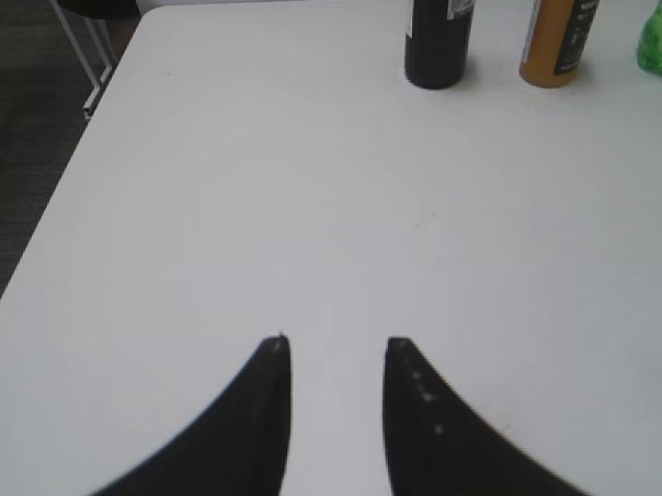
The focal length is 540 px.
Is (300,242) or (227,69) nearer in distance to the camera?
(300,242)

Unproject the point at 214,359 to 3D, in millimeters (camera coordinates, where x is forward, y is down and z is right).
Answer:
(355, 73, -77)

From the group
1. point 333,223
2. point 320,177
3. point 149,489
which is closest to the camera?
point 149,489

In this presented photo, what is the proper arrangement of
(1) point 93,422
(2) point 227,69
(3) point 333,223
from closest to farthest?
(1) point 93,422 → (3) point 333,223 → (2) point 227,69

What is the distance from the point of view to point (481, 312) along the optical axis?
0.365m

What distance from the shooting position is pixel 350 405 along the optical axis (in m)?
0.331

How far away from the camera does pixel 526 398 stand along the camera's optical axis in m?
0.329

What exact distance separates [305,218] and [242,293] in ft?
0.268

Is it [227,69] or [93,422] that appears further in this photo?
[227,69]

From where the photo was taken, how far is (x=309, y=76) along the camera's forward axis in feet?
1.795

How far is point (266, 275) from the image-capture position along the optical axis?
394 millimetres

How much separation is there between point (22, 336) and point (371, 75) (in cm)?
38.4

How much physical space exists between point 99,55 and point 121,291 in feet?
4.978

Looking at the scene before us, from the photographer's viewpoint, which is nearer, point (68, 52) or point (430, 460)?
point (430, 460)

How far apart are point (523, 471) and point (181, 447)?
46mm

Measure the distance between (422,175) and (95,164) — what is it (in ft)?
0.948

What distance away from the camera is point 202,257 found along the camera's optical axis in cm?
40.8

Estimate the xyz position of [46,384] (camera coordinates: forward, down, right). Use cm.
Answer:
(35.1, 8.8, -18.3)

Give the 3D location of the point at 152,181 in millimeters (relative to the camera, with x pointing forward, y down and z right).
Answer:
(463, -58, -154)

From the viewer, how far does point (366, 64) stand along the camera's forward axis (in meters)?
0.554

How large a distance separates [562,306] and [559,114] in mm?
206

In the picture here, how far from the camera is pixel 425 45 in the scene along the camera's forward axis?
48.8cm

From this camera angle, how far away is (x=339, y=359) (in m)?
0.350
